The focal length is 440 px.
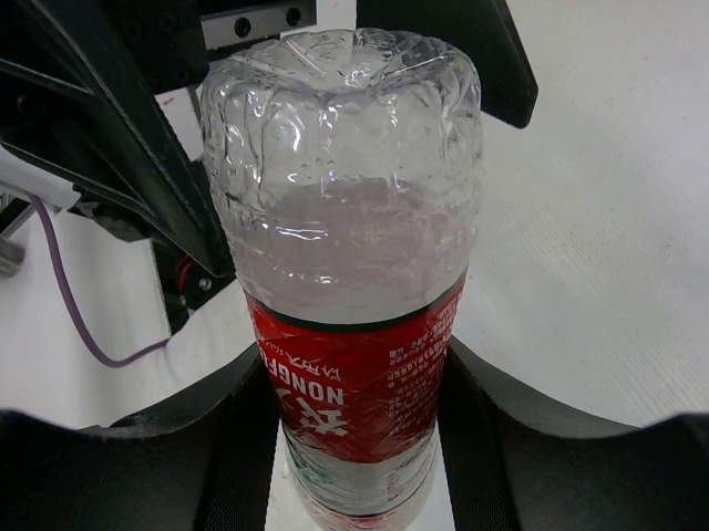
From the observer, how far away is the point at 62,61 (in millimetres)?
88

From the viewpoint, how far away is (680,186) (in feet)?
0.97

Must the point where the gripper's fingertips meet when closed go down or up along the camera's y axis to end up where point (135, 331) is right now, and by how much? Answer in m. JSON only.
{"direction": "down", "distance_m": 0.054}

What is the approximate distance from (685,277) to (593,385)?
0.09 meters

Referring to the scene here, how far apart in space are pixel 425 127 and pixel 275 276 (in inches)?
1.64

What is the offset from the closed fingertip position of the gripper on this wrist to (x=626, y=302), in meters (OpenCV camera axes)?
(0.179, 0.003, 0.143)

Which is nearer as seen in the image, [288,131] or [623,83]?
[288,131]

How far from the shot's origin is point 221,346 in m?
0.45

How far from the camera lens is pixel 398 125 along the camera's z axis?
81 mm

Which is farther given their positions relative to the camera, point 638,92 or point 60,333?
point 60,333

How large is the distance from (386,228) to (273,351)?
4.2 cm

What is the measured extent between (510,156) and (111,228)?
1.268 feet

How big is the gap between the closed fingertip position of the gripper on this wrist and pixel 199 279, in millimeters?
390

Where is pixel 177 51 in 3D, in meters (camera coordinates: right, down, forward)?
(-0.055, -0.066, 0.129)

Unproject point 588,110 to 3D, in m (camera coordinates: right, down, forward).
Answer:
(0.180, -0.130, 0.345)

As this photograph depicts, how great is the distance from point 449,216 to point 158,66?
0.328 feet

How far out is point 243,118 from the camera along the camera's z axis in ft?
0.26

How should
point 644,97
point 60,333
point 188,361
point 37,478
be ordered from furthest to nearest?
point 60,333 > point 188,361 > point 644,97 > point 37,478

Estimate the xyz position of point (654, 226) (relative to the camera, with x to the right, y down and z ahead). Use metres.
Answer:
(0.201, -0.032, 0.298)

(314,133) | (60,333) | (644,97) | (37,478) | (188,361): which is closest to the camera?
(37,478)

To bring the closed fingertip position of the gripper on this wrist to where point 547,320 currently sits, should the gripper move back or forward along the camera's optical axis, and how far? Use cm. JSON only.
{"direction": "forward", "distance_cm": 16.4}

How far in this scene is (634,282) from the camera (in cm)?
29.3

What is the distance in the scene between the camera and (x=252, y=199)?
8.4 cm

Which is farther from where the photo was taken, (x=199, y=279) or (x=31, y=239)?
(x=31, y=239)

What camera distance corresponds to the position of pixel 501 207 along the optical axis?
14.00 inches

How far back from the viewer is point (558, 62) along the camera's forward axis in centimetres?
37.0
